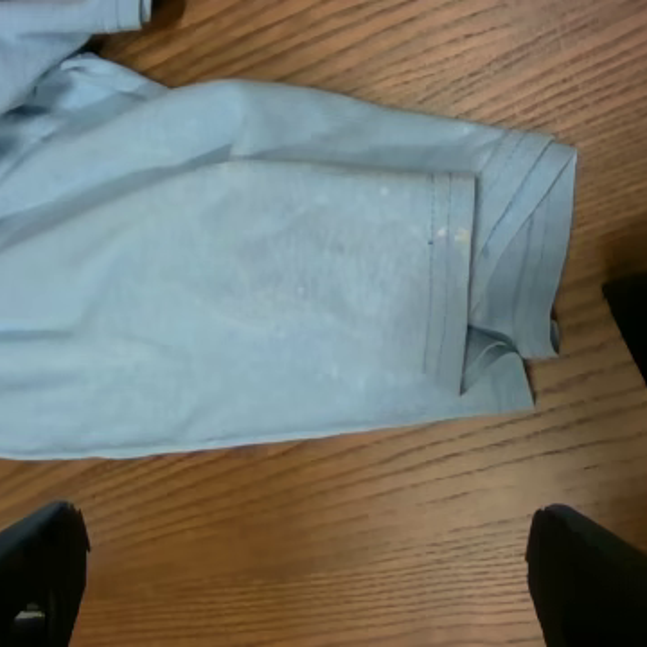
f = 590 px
Projected onto the approach axis, the distance from the fingertips to the light blue T-shirt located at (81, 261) comes to 224 mm.
Relative to the end effector, the light blue T-shirt falls on the left.
